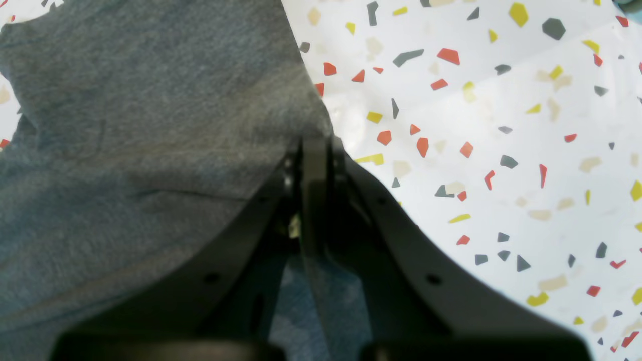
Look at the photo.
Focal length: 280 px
What's the camera's distance to the speckled table at (476, 125)? Give it in centimeters. Number only.
17.0

Between the surface at (393, 37) and the surface at (383, 197), which is further from where the shot was taken?
surface at (393, 37)

Which of the two, the surface at (206, 312) or the surface at (49, 122), is further from the camera?
surface at (49, 122)

Give the depth of the surface at (640, 143) relative to the camera. Give it in centimeters. Number only.
16.5

please estimate depth for the surface at (626, 58)
Give it in centimeters. Number only.
16.5

